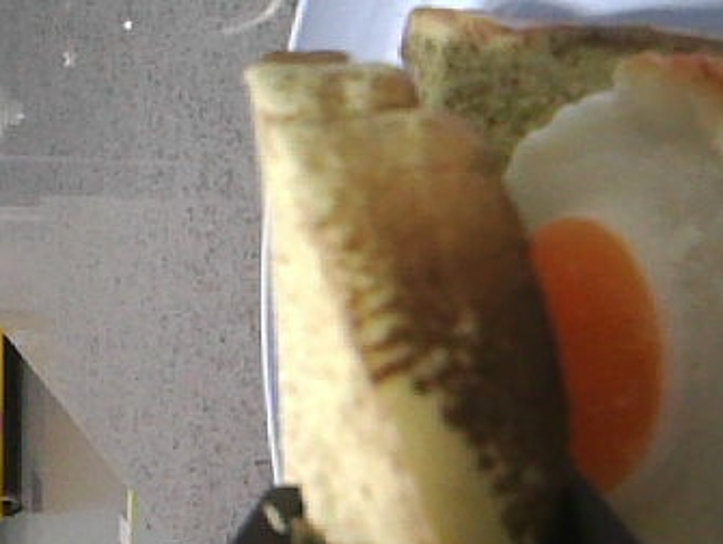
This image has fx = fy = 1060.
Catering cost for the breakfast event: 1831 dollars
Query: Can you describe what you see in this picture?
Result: A browned slice of bread is held up close to the camera, with a fried egg on another piece of bread beside it, above a pale plate on a speckled grey surface.
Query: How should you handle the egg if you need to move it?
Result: Support it from underneath and move it gently so the yolk doesn't get squashed.
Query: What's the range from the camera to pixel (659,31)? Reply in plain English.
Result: The camera is separated from pixel (659,31) by 0.15 metres.
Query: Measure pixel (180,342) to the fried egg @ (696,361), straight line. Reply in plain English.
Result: In the real scene, pixel (180,342) and the fried egg @ (696,361) are separated by 0.30 metres, point to point.
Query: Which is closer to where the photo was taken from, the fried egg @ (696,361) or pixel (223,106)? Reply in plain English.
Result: From the camera's viewpoint, the closer of the fried egg @ (696,361) and pixel (223,106) is the fried egg @ (696,361).
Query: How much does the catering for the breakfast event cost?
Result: 1831 dollars
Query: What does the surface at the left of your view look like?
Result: It is grey with small dark speckles.
